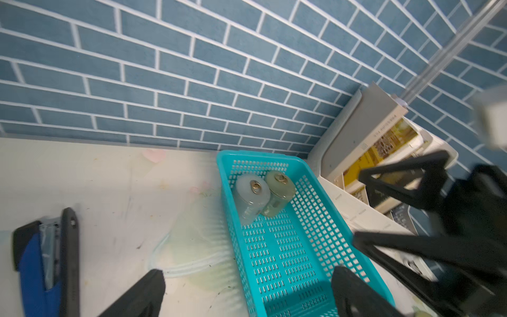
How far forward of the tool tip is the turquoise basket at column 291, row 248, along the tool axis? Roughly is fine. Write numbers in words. Two hundred thirty-five millimetres.
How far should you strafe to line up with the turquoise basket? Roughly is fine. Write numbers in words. One hundred four millimetres right.
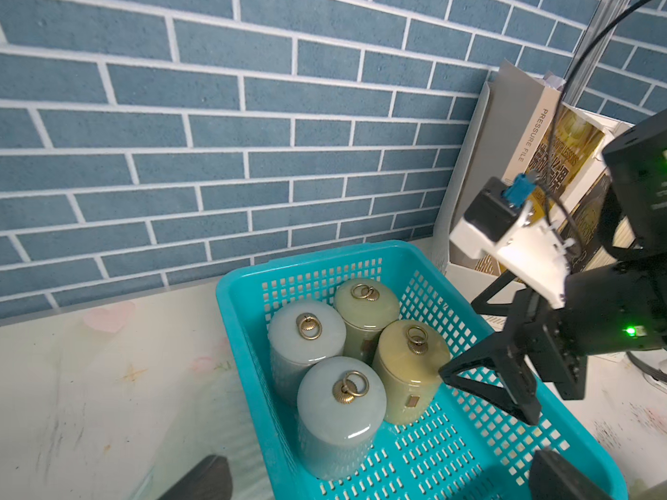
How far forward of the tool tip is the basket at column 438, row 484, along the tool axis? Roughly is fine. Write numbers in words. One hundred forty-three millimetres.
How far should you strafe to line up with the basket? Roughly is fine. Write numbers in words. Sixty-two millimetres right.
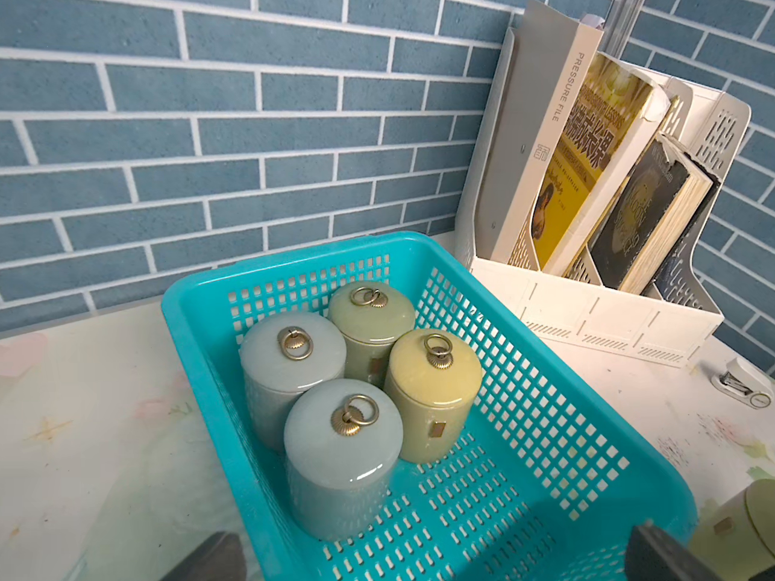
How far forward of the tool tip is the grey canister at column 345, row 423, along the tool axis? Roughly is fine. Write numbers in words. One hundred forty-five millimetres.
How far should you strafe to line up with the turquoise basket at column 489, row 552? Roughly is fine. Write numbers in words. Forty-five millimetres right.
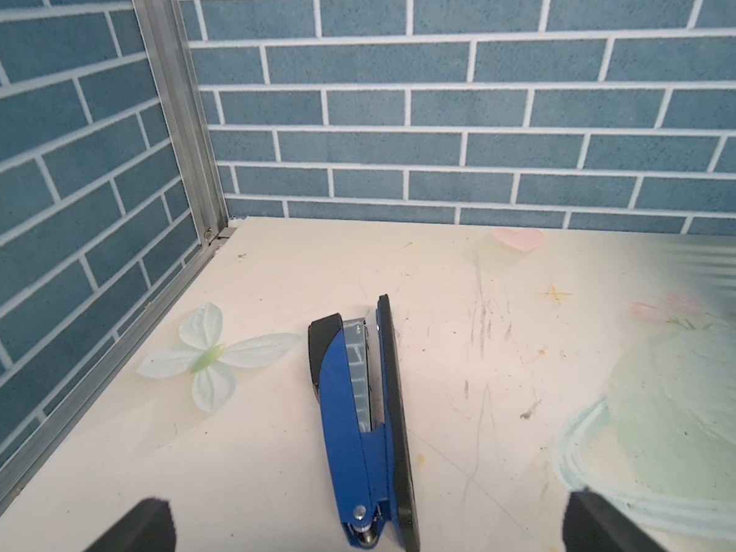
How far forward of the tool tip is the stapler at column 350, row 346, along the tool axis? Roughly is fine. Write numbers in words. One hundred sixty-three millimetres.
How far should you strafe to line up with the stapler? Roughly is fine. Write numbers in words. Twelve millimetres left.
